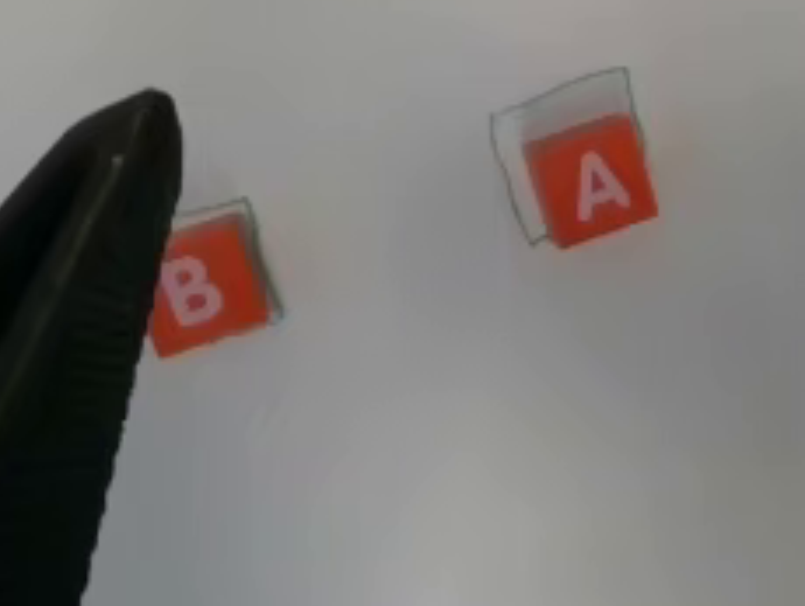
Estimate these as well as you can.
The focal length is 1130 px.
Query: Width of the block at 582,162 greater than 0.02m? Write 1 for yes and 0 for no.
Result: 1
